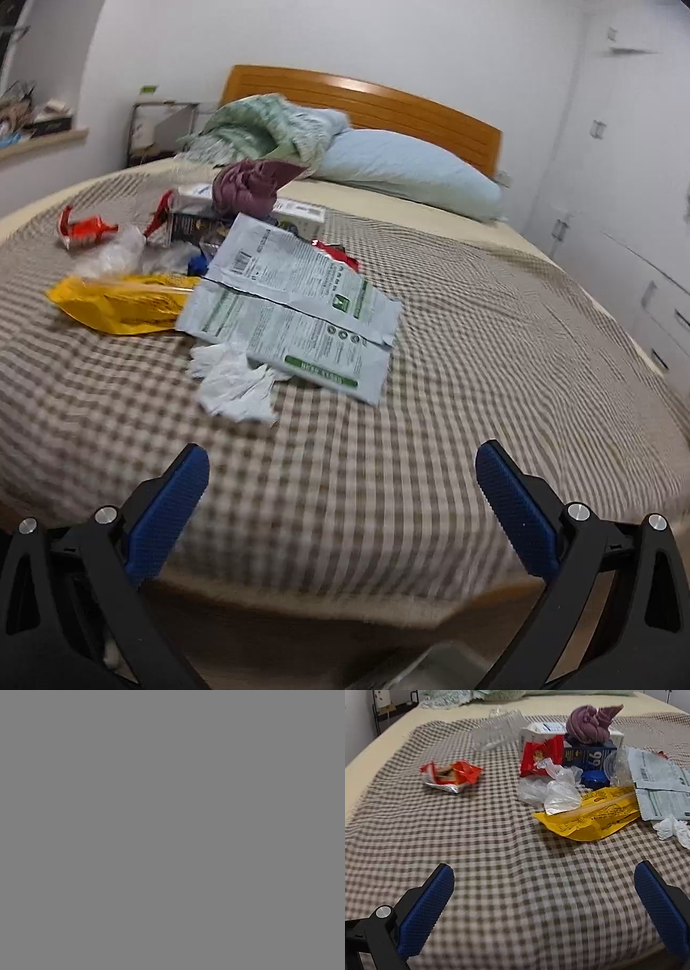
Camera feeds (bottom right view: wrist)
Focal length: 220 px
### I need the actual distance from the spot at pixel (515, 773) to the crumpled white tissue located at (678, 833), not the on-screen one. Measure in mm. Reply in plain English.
The vector from the spot at pixel (515, 773) to the crumpled white tissue located at (678, 833) has a length of 298 mm.

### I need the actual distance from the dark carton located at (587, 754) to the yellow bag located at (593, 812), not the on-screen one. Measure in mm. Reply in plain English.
The vector from the dark carton located at (587, 754) to the yellow bag located at (593, 812) has a length of 126 mm.

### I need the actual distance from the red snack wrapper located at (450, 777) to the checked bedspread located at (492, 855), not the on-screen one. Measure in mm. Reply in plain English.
The vector from the red snack wrapper located at (450, 777) to the checked bedspread located at (492, 855) has a length of 187 mm.

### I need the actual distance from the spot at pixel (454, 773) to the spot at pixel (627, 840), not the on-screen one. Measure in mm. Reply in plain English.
The vector from the spot at pixel (454, 773) to the spot at pixel (627, 840) has a length of 301 mm.

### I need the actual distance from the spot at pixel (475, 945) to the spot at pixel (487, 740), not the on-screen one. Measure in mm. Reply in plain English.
The vector from the spot at pixel (475, 945) to the spot at pixel (487, 740) has a length of 427 mm.

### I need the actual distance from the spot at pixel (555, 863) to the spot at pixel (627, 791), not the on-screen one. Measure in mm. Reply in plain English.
The vector from the spot at pixel (555, 863) to the spot at pixel (627, 791) has a length of 158 mm.

